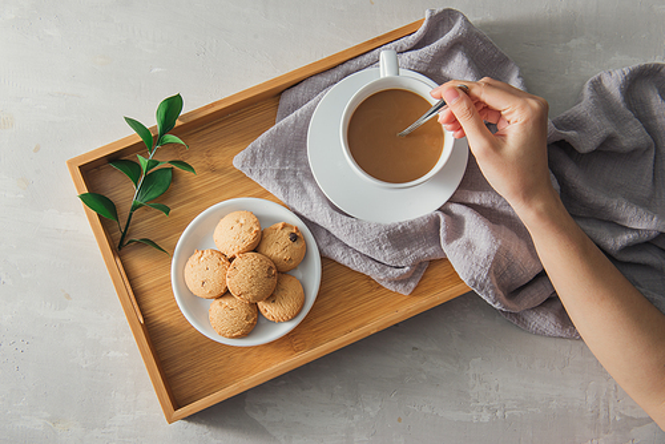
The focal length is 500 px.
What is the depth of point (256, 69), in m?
0.57
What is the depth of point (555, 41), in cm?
56.9
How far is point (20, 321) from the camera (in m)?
0.55
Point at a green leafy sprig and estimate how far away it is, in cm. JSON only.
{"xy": [144, 172], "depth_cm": 47.6}
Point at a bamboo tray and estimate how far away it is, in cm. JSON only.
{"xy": [188, 200], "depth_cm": 50.1}
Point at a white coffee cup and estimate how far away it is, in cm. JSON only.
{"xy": [381, 85], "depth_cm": 45.1}
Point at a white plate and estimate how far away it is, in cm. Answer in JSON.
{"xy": [361, 189], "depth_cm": 47.2}
